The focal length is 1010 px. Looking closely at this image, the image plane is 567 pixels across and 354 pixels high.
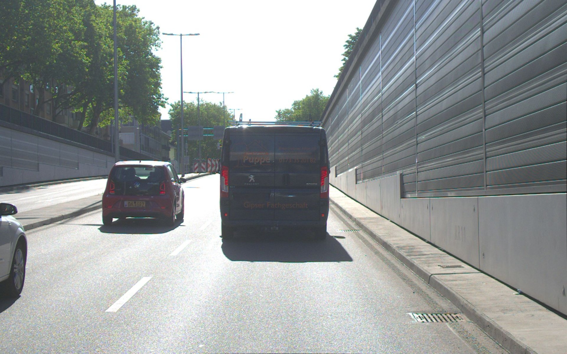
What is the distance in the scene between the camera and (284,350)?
833 cm

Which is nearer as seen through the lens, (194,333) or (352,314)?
(194,333)

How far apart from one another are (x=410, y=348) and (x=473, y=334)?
90 cm

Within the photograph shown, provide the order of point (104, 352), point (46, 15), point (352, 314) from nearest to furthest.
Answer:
1. point (104, 352)
2. point (352, 314)
3. point (46, 15)

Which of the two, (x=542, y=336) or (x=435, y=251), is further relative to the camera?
(x=435, y=251)

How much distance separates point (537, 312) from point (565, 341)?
1522mm

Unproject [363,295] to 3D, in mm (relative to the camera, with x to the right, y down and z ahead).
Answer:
(956, 1408, 11771)

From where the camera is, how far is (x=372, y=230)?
21819 mm

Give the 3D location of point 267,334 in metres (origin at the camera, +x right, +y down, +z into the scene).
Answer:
(-0.13, 1.44, 9.06)

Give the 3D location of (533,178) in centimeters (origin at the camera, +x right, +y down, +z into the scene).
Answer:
(255, 5, 1024)

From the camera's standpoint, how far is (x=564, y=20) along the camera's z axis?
910 cm

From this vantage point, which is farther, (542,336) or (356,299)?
(356,299)

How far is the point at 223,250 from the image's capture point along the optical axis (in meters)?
17.2

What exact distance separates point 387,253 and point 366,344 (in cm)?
833

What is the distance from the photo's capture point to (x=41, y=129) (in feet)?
191

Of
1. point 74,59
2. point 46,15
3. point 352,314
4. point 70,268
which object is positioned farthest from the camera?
point 74,59

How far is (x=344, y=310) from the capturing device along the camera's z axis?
1051 cm

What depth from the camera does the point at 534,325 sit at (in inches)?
346

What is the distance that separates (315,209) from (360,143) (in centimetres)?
1691

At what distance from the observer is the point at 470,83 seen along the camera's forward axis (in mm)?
13796

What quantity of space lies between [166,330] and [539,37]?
460 centimetres

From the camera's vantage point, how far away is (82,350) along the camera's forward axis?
8188 mm

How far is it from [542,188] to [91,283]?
5.65 metres
